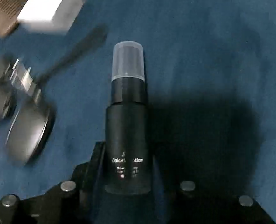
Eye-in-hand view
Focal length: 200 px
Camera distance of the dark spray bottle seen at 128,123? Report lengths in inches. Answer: Approximately 4.1 inches.
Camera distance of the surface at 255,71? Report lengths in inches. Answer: Approximately 4.5 inches.
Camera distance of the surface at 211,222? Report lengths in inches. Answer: Approximately 2.2 inches.
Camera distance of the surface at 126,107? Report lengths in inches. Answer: Approximately 4.2 inches.
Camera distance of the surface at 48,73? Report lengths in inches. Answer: Approximately 5.5 inches.
